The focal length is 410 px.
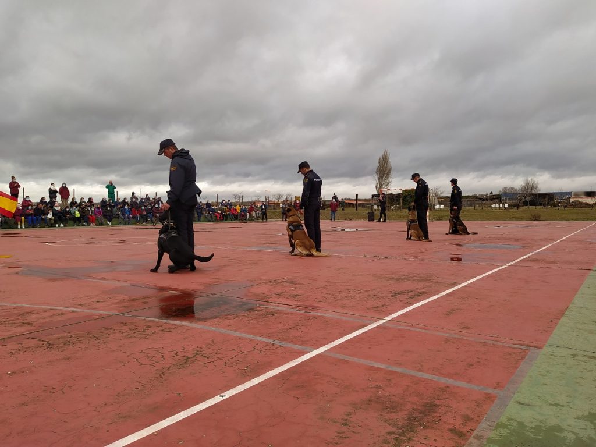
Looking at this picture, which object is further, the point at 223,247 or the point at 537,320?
the point at 223,247

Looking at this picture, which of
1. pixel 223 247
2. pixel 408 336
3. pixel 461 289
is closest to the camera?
pixel 408 336

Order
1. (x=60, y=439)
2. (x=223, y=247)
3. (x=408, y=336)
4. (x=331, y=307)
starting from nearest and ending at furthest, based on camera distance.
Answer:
(x=60, y=439)
(x=408, y=336)
(x=331, y=307)
(x=223, y=247)

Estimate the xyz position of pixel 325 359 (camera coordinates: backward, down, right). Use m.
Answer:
(-3.02, 1.00, 0.20)

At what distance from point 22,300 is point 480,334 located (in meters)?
5.09

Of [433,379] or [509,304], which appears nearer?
[433,379]

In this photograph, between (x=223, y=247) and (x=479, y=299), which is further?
(x=223, y=247)

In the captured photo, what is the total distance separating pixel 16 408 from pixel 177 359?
100 cm

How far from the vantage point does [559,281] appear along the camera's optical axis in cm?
599

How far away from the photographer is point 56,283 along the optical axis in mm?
6059

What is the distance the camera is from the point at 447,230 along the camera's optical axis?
60.1ft

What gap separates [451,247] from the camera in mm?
11070

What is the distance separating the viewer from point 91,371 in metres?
2.82

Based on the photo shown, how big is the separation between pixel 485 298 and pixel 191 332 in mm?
3457

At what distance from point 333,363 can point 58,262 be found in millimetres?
7523

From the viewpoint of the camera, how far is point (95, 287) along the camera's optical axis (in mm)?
5699

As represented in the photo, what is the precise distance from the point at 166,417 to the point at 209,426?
27 centimetres

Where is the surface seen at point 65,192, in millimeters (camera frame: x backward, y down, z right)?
(-26516, -1972, -15006)

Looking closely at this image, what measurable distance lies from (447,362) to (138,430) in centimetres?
209

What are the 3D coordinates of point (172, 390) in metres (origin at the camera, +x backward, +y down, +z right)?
(-2.53, 1.03, -0.77)

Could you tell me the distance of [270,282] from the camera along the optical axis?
6.05 metres

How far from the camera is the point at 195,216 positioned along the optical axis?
3341 cm
